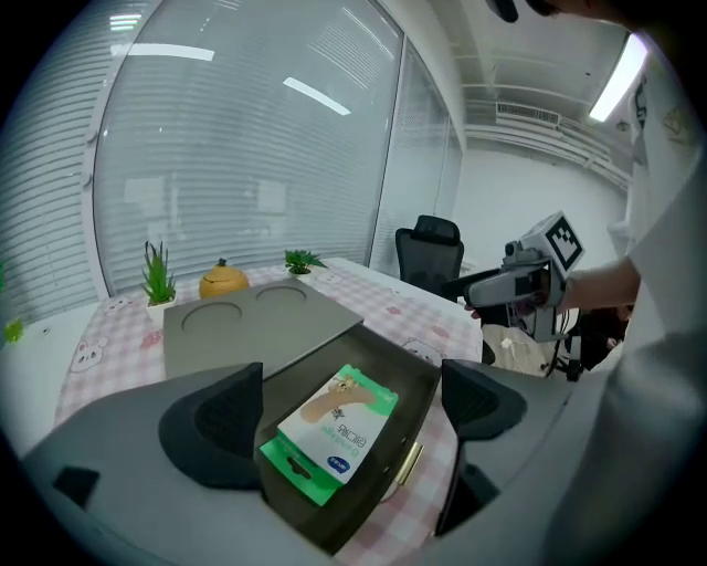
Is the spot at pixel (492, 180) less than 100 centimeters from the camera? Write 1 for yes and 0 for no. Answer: 0
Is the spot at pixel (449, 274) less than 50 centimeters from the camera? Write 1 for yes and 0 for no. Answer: 0
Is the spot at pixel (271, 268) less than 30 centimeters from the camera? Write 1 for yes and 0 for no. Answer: 0
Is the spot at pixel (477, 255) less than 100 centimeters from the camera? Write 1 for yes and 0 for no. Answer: 0
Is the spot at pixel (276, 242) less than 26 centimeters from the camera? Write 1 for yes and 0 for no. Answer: 0
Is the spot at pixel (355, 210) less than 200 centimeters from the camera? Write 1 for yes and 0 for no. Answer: 1
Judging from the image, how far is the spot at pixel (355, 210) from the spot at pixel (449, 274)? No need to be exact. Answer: 79 centimeters
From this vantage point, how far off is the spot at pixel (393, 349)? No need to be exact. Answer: 21 centimeters
